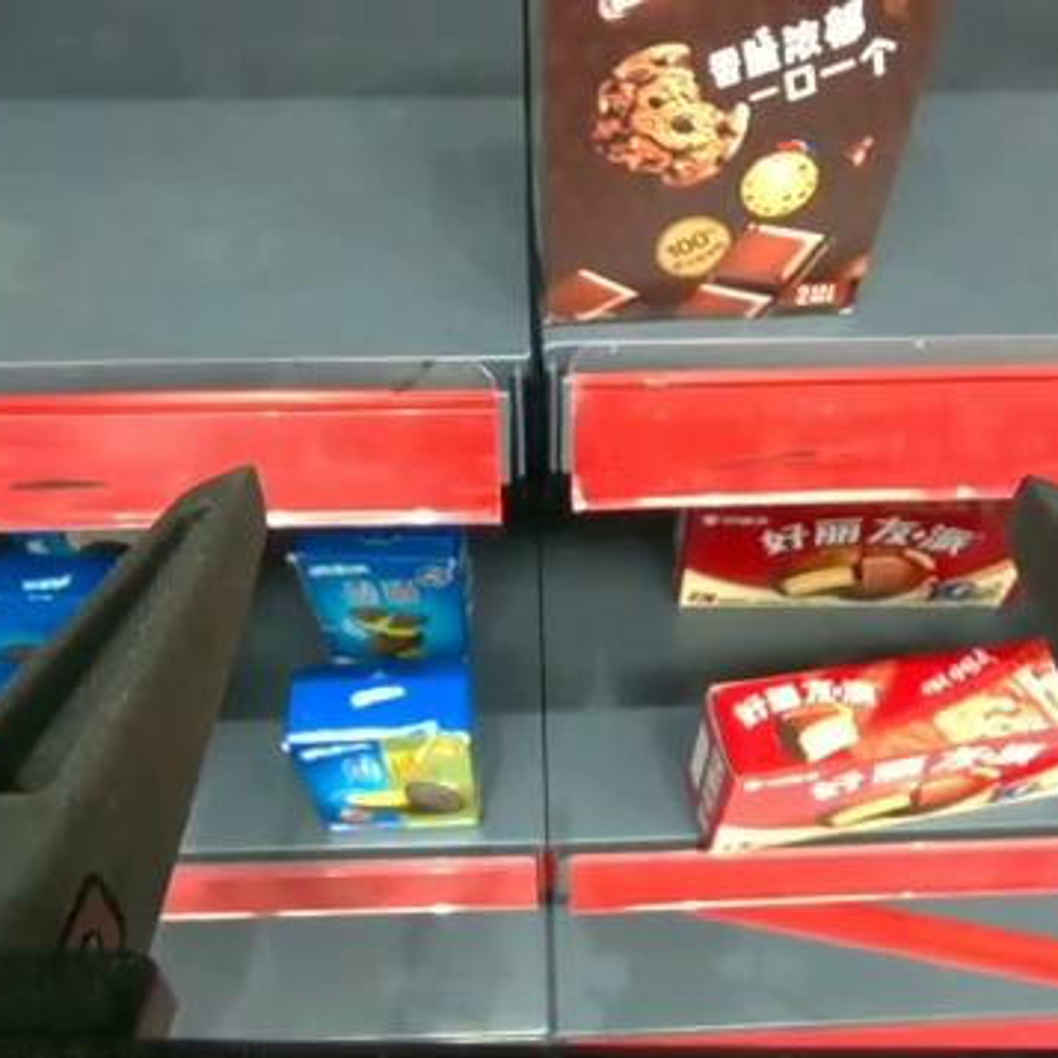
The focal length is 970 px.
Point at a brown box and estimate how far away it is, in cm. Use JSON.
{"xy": [727, 102], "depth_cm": 21.8}
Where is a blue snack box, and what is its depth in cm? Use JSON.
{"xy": [377, 742], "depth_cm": 50.0}
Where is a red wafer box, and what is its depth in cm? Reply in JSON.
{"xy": [869, 745], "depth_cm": 50.9}
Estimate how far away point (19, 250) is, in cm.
29.7
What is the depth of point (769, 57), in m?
0.210
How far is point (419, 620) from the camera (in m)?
0.595
